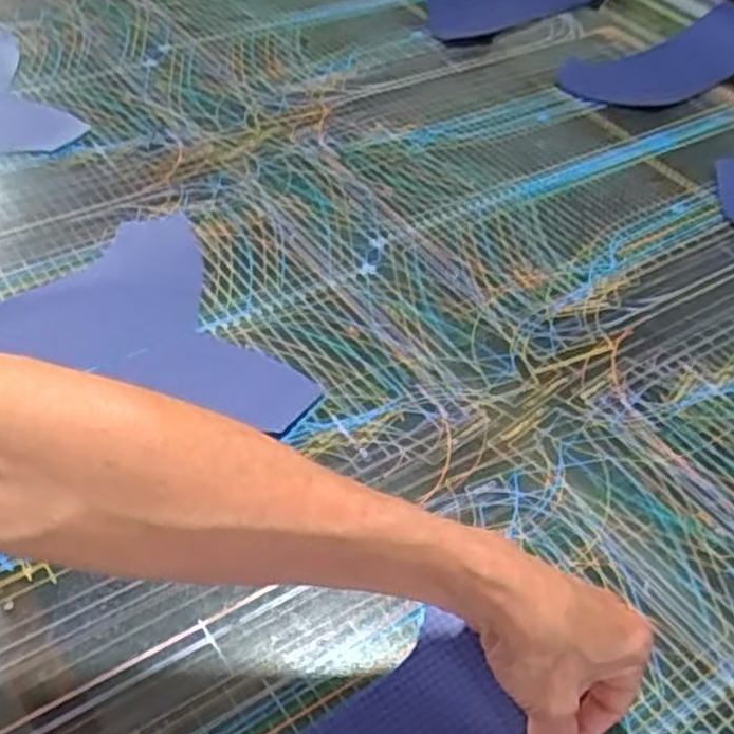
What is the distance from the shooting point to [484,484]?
53.6 centimetres

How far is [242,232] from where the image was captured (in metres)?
0.697

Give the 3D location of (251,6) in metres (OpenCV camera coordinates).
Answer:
(-0.143, -0.433, 1.032)

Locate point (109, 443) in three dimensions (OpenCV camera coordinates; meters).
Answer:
(-0.094, 0.028, 0.292)

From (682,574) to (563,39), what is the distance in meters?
0.690

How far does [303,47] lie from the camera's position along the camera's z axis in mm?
943

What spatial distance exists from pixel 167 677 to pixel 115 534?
0.535ft

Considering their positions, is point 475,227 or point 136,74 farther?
point 136,74

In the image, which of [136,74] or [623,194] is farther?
[136,74]

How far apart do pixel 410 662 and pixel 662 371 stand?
1.036 feet

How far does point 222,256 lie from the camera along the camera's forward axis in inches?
26.57

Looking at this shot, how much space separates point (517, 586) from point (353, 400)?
0.809 ft

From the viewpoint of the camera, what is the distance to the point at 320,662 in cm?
43.6

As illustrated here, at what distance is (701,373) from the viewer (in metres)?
0.626

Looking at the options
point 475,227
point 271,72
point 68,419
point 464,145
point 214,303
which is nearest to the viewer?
point 68,419

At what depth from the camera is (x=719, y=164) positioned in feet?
2.691

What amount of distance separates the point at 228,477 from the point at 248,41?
75.5cm

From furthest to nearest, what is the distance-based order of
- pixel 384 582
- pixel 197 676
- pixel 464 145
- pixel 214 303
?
pixel 464 145 → pixel 214 303 → pixel 197 676 → pixel 384 582

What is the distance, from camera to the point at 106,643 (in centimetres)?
43.0

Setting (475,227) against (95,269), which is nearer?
(95,269)

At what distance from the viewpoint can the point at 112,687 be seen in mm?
415

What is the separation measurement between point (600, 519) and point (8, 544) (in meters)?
0.368

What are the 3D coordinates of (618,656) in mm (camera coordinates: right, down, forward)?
(117, 135, 376)
